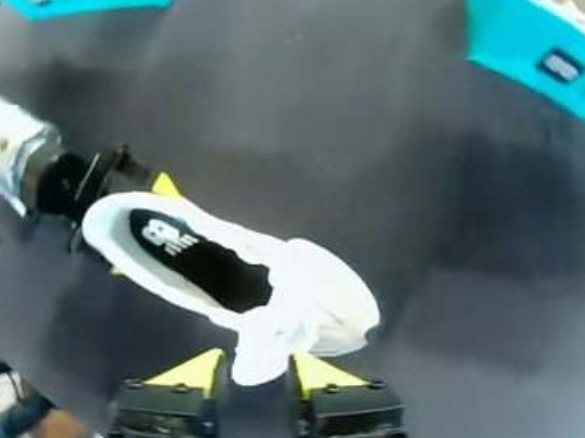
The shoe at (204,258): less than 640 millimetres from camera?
Yes.
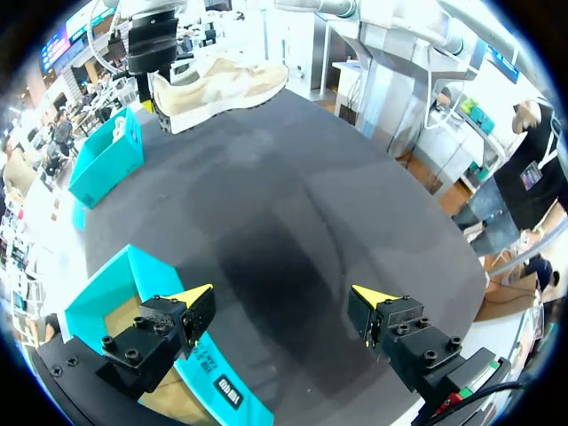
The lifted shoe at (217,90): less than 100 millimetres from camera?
No.
